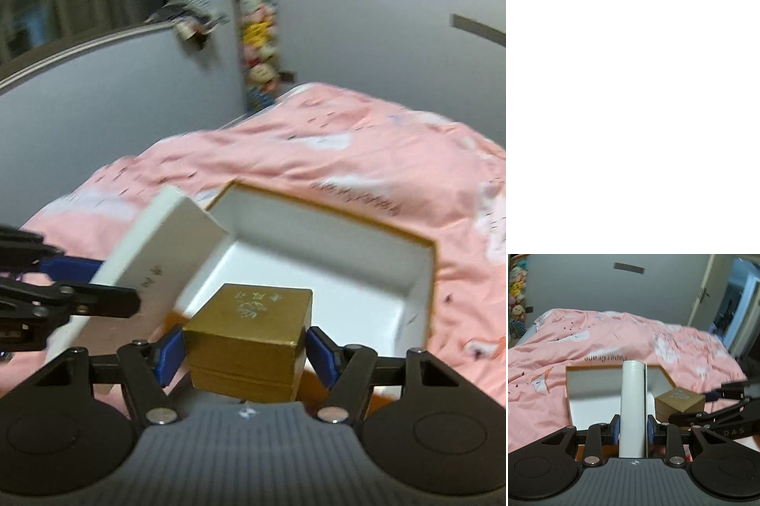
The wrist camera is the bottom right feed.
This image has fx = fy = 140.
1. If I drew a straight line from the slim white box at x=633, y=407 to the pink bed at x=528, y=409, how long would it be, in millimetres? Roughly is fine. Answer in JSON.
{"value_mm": 335}
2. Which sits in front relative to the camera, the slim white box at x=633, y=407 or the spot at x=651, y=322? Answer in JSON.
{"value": "slim white box at x=633, y=407"}
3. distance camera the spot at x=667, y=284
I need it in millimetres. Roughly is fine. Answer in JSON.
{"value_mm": 1769}
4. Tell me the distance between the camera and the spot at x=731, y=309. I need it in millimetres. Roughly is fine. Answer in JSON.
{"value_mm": 3431}
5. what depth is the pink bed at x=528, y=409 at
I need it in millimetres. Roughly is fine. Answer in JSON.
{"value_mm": 309}
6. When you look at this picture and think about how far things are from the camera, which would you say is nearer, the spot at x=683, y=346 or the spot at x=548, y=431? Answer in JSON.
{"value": "spot at x=548, y=431"}
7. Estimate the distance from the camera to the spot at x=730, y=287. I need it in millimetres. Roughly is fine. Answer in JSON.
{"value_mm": 3176}
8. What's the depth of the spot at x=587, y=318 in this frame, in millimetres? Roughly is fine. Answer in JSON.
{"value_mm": 866}
